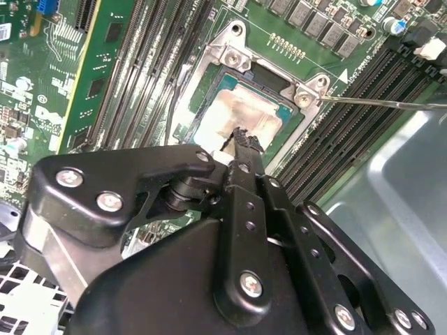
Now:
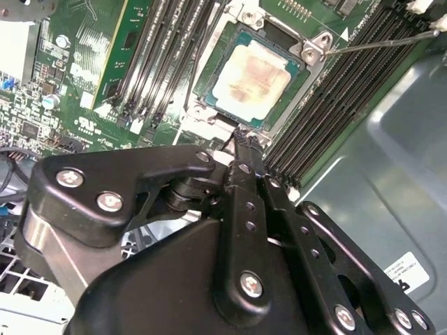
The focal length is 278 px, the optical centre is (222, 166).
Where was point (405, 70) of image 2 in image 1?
[411, 113]
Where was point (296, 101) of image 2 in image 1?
[289, 145]
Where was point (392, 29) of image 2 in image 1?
[398, 72]
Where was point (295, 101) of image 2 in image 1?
[288, 145]
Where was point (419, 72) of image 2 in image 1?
[428, 117]
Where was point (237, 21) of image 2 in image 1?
[219, 63]
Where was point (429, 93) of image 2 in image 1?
[438, 145]
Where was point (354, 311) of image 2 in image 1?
on the gripper
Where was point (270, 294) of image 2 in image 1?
on the gripper
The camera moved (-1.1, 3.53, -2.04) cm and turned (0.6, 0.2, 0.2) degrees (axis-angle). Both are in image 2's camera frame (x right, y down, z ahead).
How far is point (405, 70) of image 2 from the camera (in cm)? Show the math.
Match in image 1: (411, 113)
Lens distortion: small
With the camera's turn undone = (411, 113) rotated by (-0.6, -0.2, -0.2) degrees = (409, 115)
Parallax in y = 115 - 70 = 45 px
Pixels from centre = 115 - 166 = -51 px
Depth = (focal length * move down - pixels from centre * move ahead) / parallax = (278 * 3.53 - (-51) * (-2.04)) / 45 = (981.34 - 104.04) / 45 = 877.3 / 45 = 19.5 cm
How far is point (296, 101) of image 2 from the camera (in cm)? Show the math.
Match in image 1: (289, 145)
Lens distortion: small
With the camera's turn undone = (289, 145) rotated by (-0.6, -0.2, -0.2) degrees = (288, 148)
Parallax in y = 148 - 101 = 47 px
Pixels from centre = 148 - 166 = -18 px
Depth = (focal length * move down - pixels from centre * move ahead) / parallax = (278 * 3.53 - (-18) * (-2.04)) / 47 = (981.34 - 36.72) / 47 = 944.62 / 47 = 20.1 cm
